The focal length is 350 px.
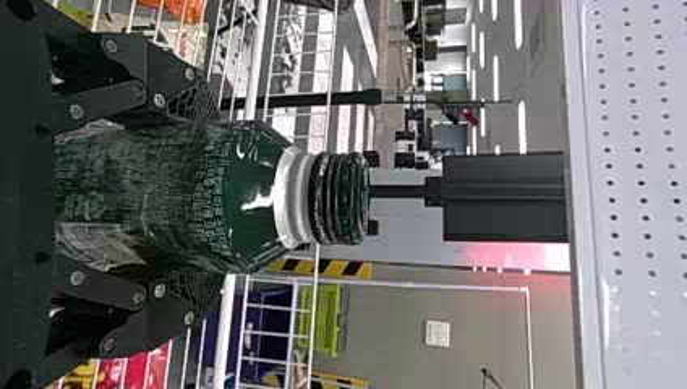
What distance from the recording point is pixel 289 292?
1.732 m

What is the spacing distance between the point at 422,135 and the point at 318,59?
595.1cm

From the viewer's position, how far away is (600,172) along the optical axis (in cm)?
32.3

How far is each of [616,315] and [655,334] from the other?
30 mm

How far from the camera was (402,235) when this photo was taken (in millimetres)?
2002

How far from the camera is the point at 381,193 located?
1.306 m

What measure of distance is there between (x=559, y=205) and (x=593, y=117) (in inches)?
39.66

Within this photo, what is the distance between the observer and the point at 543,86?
4.967 m

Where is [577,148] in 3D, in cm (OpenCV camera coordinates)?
(21.7, -4.2, 33.1)

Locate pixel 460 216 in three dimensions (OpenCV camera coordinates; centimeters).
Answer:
(40.9, 8.5, 128.4)

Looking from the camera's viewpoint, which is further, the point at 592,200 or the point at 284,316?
the point at 284,316

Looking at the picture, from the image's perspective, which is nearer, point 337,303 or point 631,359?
point 631,359

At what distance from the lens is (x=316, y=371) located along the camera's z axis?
1.953 m

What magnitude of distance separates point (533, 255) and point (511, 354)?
51.3 cm

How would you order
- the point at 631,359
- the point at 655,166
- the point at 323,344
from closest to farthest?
the point at 631,359 → the point at 655,166 → the point at 323,344

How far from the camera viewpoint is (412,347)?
185.7 cm

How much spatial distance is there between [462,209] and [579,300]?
987 mm

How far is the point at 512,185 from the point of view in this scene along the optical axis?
1.215 m

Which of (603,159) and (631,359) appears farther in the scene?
(603,159)

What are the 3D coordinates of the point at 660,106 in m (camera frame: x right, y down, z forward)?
(0.289, -0.081, 0.324)

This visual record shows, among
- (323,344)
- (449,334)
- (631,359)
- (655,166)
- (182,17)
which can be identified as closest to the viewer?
(631,359)

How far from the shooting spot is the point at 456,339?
1.814m

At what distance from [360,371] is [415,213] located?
0.918m
